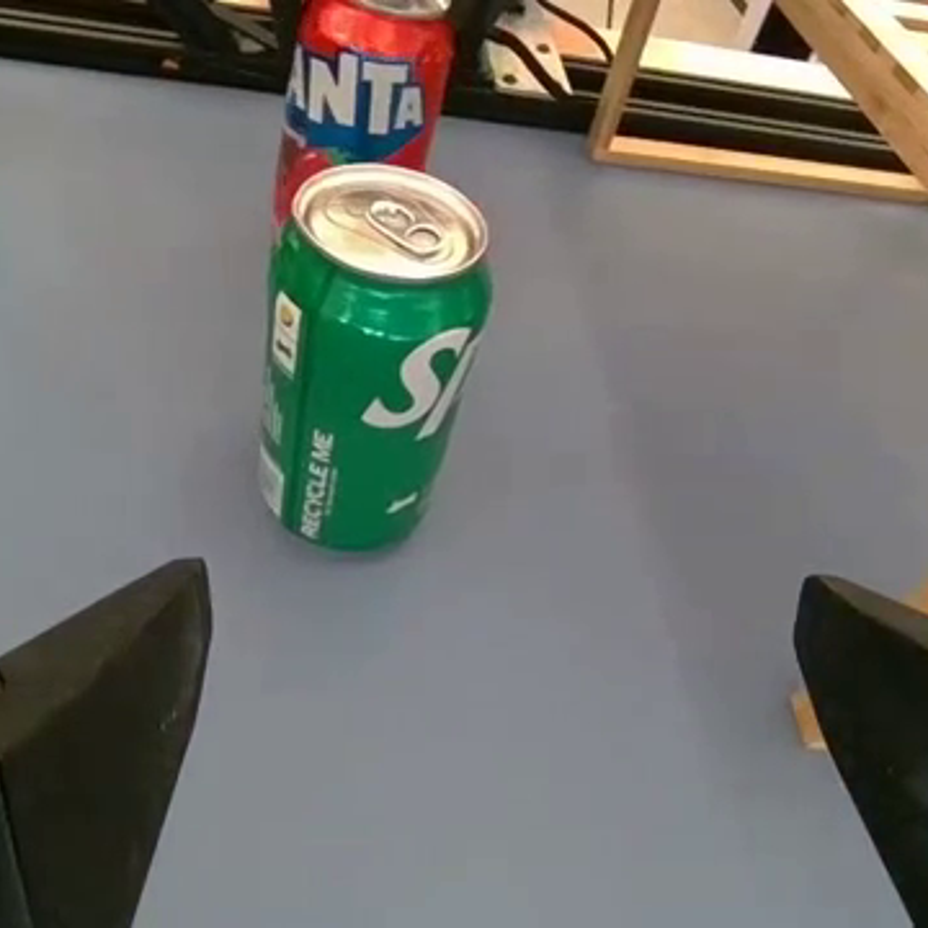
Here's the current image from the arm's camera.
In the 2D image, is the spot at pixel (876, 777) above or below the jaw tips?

Below.

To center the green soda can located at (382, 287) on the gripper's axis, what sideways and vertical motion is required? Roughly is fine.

2 centimetres left / 2 centimetres up.

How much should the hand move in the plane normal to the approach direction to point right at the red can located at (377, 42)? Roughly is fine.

3 centimetres left / 9 centimetres up.

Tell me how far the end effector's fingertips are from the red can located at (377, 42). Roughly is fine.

25 centimetres.

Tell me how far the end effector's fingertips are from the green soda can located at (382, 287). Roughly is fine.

13 centimetres.

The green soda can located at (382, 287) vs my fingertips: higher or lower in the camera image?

Higher.

